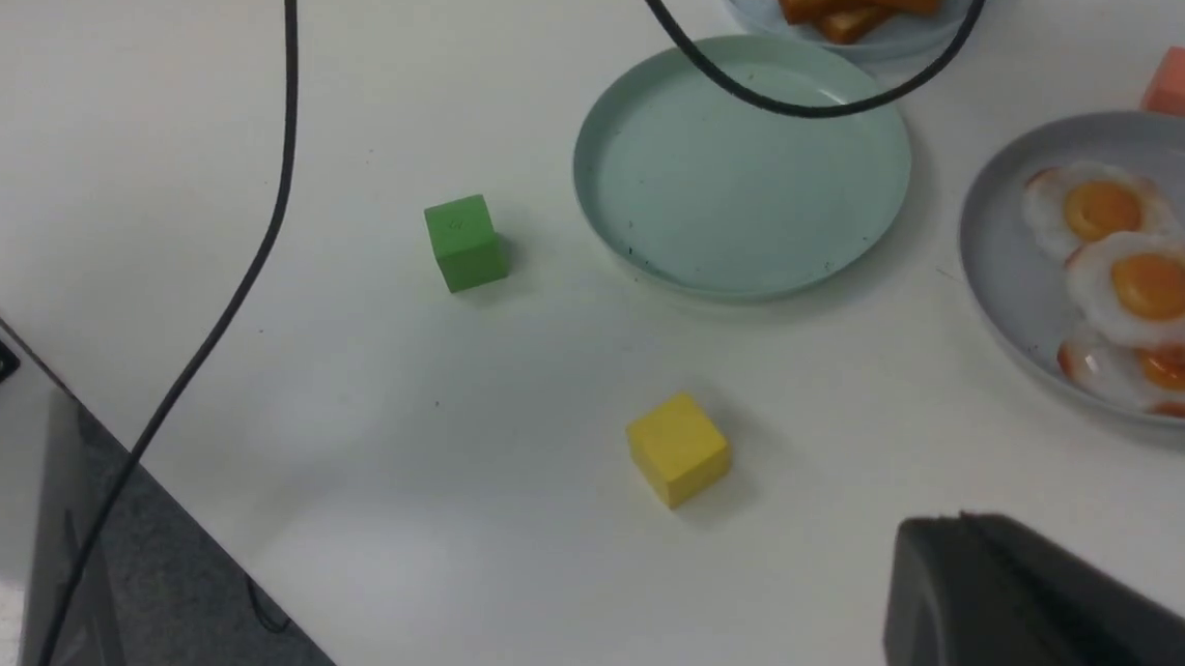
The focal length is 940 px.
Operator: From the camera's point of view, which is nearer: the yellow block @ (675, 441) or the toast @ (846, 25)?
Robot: the yellow block
